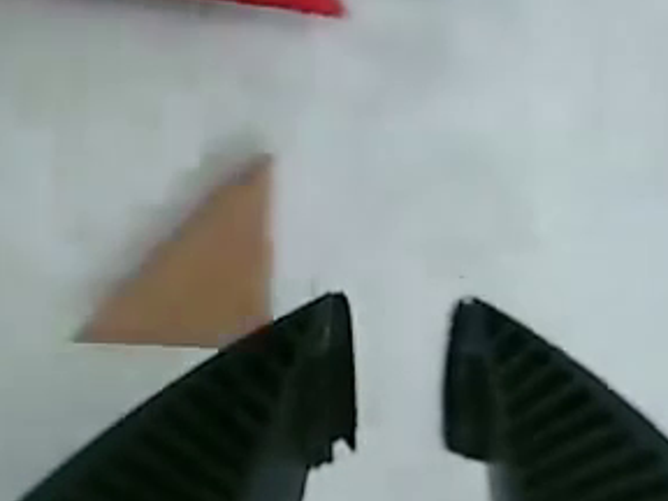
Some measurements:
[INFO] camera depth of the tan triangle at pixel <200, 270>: 0.200 meters
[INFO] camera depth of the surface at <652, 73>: 0.189 meters
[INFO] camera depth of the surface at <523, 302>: 0.206 meters
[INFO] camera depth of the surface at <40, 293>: 0.205 meters
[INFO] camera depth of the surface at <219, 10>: 0.185 meters
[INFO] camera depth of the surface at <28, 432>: 0.216 meters
